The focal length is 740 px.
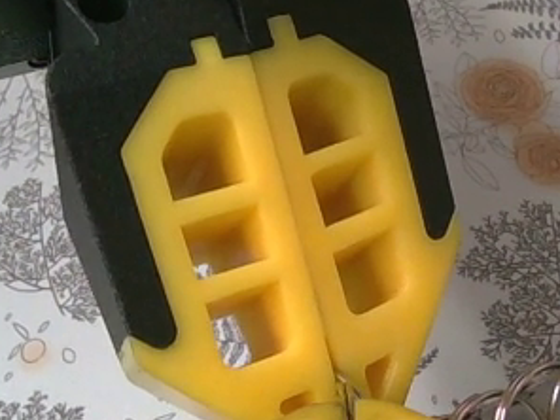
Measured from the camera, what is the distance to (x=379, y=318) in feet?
0.35

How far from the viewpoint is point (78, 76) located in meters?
0.09

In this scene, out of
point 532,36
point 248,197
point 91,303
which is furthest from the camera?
point 532,36

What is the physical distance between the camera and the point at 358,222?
0.345ft

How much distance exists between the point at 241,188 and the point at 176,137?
0.01 m

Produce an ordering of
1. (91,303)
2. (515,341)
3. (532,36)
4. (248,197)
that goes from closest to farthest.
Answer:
1. (248,197)
2. (515,341)
3. (91,303)
4. (532,36)

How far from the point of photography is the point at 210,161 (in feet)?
0.35

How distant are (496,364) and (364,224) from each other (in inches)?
6.96

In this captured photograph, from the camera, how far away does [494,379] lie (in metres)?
0.26

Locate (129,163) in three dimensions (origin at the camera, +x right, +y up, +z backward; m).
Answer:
(-0.019, 0.006, -0.093)

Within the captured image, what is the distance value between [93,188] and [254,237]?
2.3 centimetres

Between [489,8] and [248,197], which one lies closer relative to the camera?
[248,197]

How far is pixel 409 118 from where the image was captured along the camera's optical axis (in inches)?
4.22

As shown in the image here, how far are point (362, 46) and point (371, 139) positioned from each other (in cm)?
1.3

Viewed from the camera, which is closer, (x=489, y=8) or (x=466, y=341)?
(x=466, y=341)

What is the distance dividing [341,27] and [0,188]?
256 millimetres

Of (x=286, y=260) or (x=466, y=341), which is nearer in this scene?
(x=286, y=260)

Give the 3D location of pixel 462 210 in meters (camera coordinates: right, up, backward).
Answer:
(0.075, 0.000, -0.297)

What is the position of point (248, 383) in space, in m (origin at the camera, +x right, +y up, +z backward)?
(-0.004, -0.023, -0.100)

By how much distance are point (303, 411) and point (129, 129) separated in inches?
1.58

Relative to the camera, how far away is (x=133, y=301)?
94mm

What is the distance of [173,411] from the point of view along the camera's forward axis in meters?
0.26

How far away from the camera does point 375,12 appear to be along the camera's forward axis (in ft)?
0.34
